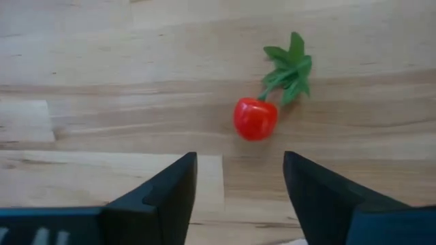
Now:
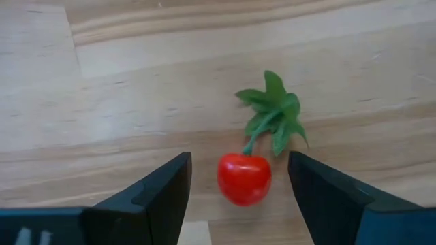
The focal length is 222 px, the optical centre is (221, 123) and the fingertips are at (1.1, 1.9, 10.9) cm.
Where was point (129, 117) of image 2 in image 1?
[168, 64]
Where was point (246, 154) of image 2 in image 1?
[260, 100]
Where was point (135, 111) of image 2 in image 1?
[174, 60]
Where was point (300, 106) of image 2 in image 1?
[312, 67]
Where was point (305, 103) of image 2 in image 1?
[317, 61]
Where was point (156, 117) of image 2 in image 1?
[191, 66]
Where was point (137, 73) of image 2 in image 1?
[179, 28]
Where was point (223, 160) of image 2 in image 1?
[240, 102]
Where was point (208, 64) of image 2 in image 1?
[241, 23]
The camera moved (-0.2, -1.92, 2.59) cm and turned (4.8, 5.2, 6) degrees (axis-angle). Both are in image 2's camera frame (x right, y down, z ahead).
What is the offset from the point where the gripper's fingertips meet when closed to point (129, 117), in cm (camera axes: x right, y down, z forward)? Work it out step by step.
Match in image 1: (168, 64)
Lens distortion: small
With the camera's turn undone = (168, 64) rotated by (-4.8, -5.2, -6) degrees = (142, 89)
Parallax in y = 89 - 117 = -28 px
Pixels from centre = 89 - 123 = -34 px
Depth = (focal length * move down - pixels from centre * move ahead) / parallax = (222 * (-1.92) - (-34) * 2.59) / (-28) = (-426.24 - (-88.06)) / (-28) = -338.18 / (-28) = 12.1 cm
Right of the camera = (x - centre x) * depth / focal length = (129 - 221) * 12.1 / 222 = -5.0 cm
Down from the camera = (y - centre y) * depth / focal length = (117 - 123) * 12.1 / 222 = -0.3 cm
Offset = (right, down, depth) - fingertips = (-5.0, -0.3, 12.1) - (1.1, 1.9, 10.9) = (-6.1, -2.2, 1.2) cm
Would closing now pinch that exact spot? no
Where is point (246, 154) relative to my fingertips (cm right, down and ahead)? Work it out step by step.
Match in image 1: (260, 100)
Lens distortion: small
With the camera's turn undone = (260, 100) rotated by (-4.8, -5.2, -6) degrees = (238, 116)
Parallax in y = 116 - 154 = -38 px
Pixels from centre = 116 - 123 = -7 px
Depth = (focal length * move down - pixels from centre * move ahead) / parallax = (222 * (-1.92) - (-7) * 2.59) / (-38) = (-426.24 - (-18.13)) / (-38) = -408.11 / (-38) = 10.7 cm
Right of the camera = (x - centre x) * depth / focal length = (246 - 221) * 10.7 / 222 = 1.2 cm
Down from the camera = (y - centre y) * depth / focal length = (154 - 123) * 10.7 / 222 = 1.5 cm
Offset = (right, down, depth) - fingertips = (1.2, 1.5, 10.7) - (1.1, 1.9, 10.9) = (0.1, -0.4, -0.2) cm
Would closing now pinch that exact spot? yes
